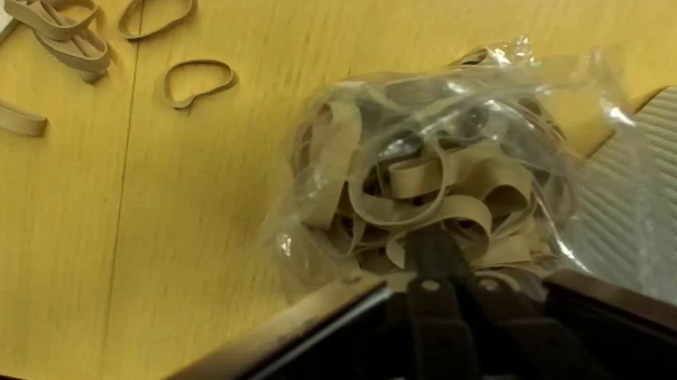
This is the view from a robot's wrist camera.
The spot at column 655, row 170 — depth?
around 11.6 inches
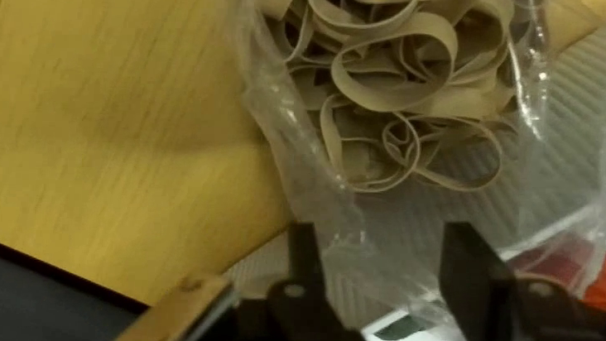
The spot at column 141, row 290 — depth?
around 18.4 inches
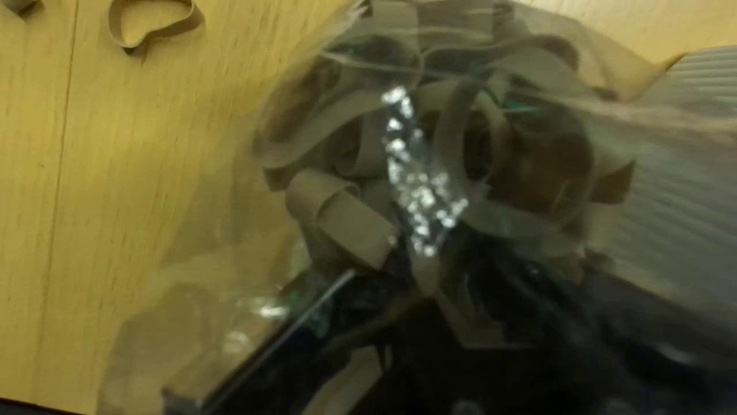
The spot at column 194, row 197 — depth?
around 10.9 inches
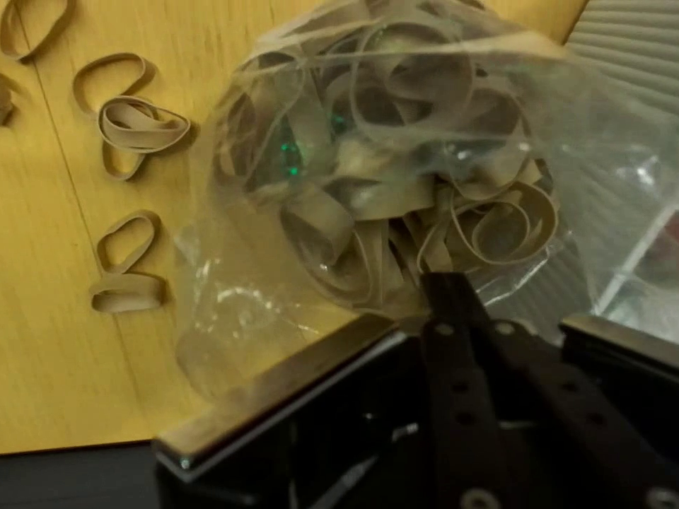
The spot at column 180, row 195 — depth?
around 13.8 inches
